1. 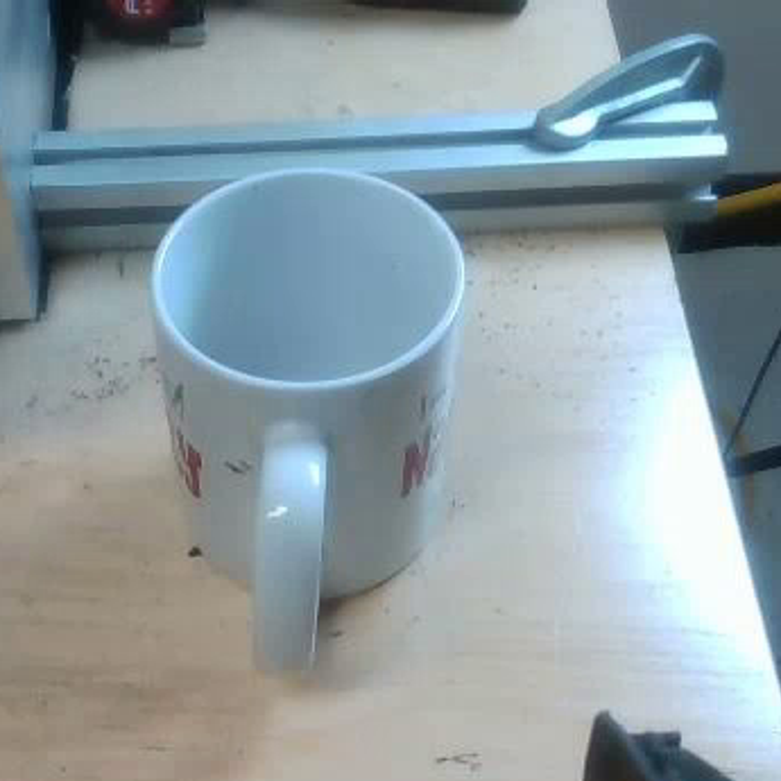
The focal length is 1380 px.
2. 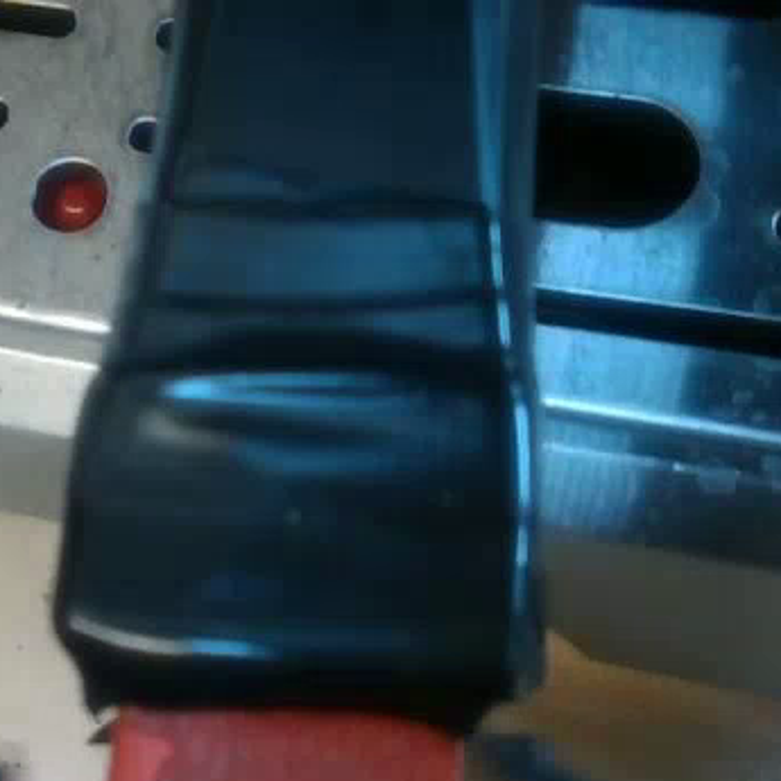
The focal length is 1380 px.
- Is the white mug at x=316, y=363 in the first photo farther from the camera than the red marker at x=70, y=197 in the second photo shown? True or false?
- True
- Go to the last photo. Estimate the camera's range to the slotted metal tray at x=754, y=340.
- 7.0 in
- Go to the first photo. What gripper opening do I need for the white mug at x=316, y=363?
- 2.9 in
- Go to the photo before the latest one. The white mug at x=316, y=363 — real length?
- 5.3 in
